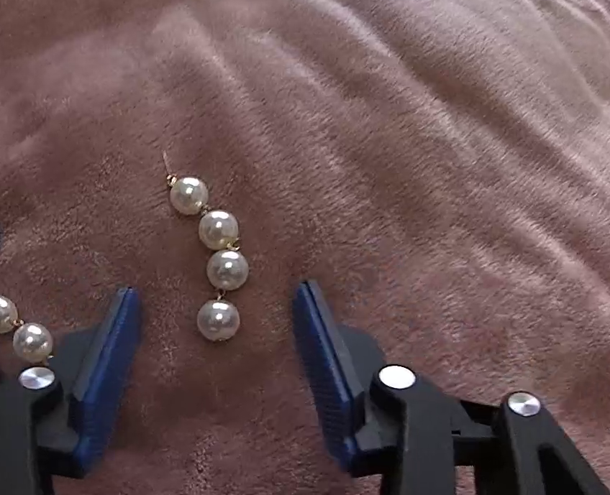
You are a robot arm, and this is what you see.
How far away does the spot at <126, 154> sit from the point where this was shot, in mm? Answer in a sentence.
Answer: The spot at <126, 154> appears at a camera distance of 138 mm.
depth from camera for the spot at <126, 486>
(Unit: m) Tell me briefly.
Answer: The spot at <126, 486> sits 0.098 m from the camera.
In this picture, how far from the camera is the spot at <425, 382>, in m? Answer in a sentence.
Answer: Along the camera's viewing axis, the spot at <425, 382> is 0.084 m out.
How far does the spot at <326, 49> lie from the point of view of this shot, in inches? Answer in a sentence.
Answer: The camera is separated from the spot at <326, 49> by 6.8 in.
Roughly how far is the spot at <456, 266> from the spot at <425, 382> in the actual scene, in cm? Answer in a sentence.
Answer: In the real scene, the spot at <456, 266> and the spot at <425, 382> are separated by 6.2 cm, point to point.
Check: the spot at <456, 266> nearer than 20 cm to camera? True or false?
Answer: True
